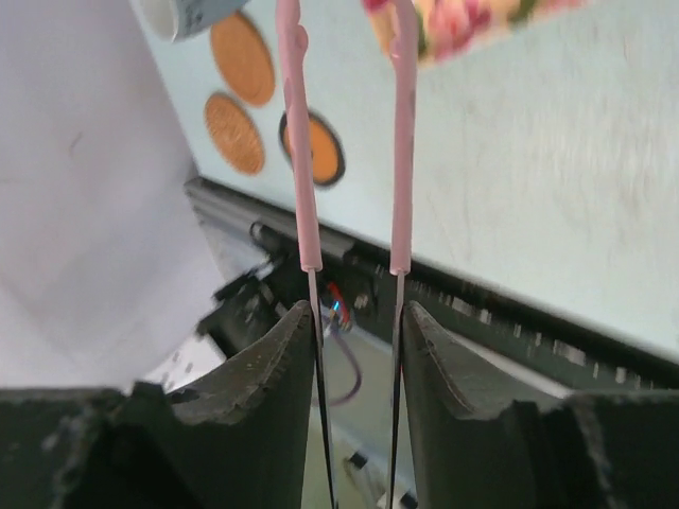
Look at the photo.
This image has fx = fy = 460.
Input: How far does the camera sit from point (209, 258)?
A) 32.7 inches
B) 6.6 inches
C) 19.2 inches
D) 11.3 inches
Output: A)
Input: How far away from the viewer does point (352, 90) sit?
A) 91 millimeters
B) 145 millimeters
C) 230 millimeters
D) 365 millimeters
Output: D)
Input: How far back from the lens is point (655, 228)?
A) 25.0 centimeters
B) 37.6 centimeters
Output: A)
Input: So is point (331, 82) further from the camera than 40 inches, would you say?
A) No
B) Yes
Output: A)
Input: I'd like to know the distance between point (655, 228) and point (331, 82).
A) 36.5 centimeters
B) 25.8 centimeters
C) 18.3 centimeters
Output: B)
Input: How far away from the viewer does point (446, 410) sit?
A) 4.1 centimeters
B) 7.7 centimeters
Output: B)
